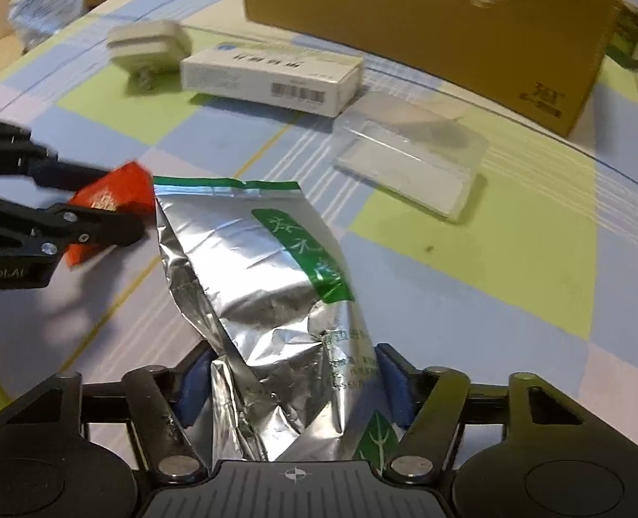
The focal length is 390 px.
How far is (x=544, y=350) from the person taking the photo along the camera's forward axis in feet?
0.577

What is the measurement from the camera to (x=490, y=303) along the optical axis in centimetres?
19.1

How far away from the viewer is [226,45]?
0.274m

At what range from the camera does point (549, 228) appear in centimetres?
22.0

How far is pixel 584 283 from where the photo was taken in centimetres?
19.8

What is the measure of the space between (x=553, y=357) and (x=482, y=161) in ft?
0.457

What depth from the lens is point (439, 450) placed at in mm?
63

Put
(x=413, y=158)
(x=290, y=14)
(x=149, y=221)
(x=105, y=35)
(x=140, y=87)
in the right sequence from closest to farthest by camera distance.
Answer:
(x=149, y=221) → (x=413, y=158) → (x=140, y=87) → (x=290, y=14) → (x=105, y=35)

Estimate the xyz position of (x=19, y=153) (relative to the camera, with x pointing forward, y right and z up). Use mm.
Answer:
(168, -164, 58)

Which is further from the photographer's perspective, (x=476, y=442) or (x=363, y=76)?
(x=363, y=76)

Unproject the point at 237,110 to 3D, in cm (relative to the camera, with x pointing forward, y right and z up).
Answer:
(27.2, -5.8, 10.8)

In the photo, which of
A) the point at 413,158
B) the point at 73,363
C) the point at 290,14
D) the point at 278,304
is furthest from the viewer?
the point at 290,14

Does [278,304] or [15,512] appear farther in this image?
[278,304]

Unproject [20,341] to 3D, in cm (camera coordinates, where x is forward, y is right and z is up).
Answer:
(16.7, -16.0, -4.5)

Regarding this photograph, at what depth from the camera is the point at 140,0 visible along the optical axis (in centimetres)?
42.6

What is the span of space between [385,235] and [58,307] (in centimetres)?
18.3

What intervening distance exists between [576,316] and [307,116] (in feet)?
0.711

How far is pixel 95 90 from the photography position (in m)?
0.296

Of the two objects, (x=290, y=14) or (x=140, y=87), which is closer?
(x=140, y=87)

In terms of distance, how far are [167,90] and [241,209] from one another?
21.1 cm

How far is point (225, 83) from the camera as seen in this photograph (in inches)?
10.17

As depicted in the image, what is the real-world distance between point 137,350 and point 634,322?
0.910ft

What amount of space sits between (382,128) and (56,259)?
0.707ft
